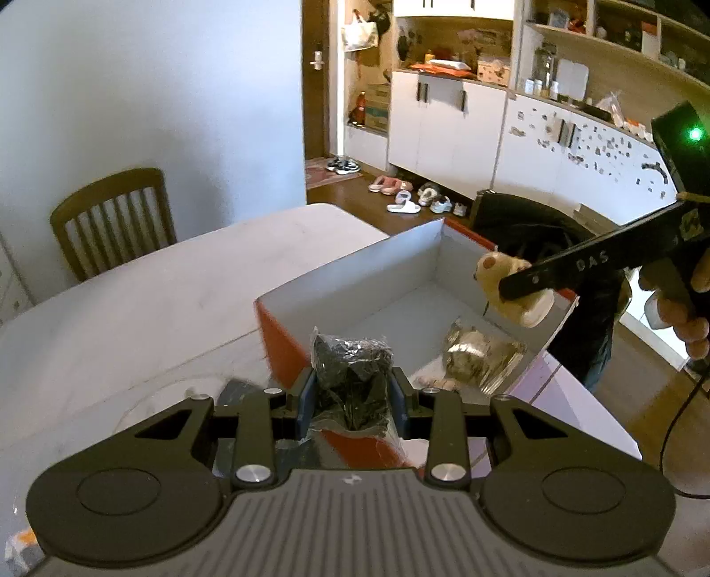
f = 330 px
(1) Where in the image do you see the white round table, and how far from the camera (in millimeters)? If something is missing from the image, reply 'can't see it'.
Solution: <155, 302>, 447 mm
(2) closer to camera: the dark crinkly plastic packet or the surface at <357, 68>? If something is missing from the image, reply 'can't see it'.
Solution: dark crinkly plastic packet
